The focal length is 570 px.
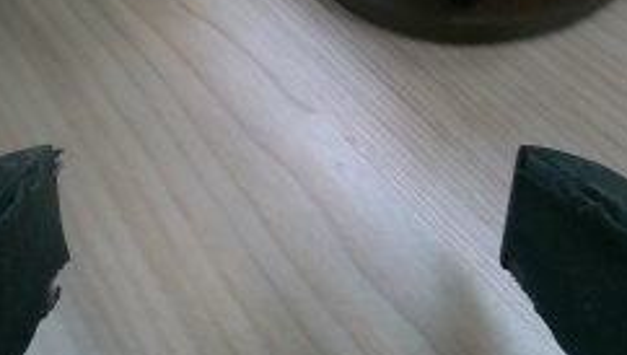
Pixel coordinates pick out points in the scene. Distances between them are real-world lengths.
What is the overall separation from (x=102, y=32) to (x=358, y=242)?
0.330 feet

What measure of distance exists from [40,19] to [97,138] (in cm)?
5.1

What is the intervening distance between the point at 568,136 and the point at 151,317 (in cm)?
11.0

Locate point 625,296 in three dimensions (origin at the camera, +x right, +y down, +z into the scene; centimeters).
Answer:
(3.8, 1.4, 7.6)

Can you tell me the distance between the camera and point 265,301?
135 millimetres

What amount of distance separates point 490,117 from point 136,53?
101 millimetres

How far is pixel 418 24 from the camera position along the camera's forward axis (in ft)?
0.50

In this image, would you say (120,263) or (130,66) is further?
(130,66)

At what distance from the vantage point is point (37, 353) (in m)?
0.13

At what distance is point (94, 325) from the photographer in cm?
13.5

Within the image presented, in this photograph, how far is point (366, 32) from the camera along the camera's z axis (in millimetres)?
159

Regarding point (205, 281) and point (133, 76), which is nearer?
point (205, 281)

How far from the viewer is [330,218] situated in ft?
0.46

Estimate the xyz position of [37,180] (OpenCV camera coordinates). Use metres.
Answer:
(-0.041, 0.000, 0.080)

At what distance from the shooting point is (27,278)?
78mm

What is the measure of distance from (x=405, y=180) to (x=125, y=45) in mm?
91

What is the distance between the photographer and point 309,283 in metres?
0.14

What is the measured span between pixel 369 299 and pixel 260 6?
0.09 meters

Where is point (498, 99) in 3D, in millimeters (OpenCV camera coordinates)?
(46, -20, 149)

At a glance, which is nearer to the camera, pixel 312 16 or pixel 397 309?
pixel 397 309

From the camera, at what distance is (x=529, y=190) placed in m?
0.09
